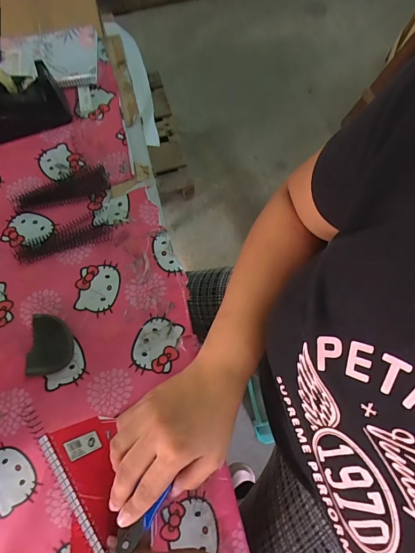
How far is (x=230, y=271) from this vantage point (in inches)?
23.33

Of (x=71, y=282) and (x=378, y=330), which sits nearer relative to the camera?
(x=378, y=330)

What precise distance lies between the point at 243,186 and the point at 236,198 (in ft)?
0.190

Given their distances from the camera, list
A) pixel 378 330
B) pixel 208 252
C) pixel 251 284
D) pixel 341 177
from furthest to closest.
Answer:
1. pixel 208 252
2. pixel 251 284
3. pixel 341 177
4. pixel 378 330

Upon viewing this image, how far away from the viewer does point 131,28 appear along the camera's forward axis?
1.605m

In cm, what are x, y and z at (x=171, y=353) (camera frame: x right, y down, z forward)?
(-5.5, 11.9, 50.2)

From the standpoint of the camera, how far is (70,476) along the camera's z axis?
0.303 metres

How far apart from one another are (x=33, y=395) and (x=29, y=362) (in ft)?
0.171

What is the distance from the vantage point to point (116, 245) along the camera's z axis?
561 millimetres

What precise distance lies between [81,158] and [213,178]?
0.815 meters

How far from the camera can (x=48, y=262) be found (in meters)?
0.555

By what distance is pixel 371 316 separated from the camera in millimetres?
203

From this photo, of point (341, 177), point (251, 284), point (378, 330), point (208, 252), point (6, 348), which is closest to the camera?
point (378, 330)

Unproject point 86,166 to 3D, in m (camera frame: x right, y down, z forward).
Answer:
(-0.225, -0.204, 0.611)

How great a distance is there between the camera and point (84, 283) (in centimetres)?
54.1

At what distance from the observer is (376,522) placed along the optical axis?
0.202 m

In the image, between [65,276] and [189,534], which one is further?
[65,276]

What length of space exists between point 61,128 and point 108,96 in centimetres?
11.5

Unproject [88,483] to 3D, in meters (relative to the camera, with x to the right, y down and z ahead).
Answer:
(-0.115, 0.200, 0.315)

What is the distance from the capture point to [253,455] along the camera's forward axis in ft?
3.637

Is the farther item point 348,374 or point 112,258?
point 112,258

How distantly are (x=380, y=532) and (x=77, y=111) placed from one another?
0.757 m

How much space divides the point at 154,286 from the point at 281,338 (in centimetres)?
31.1
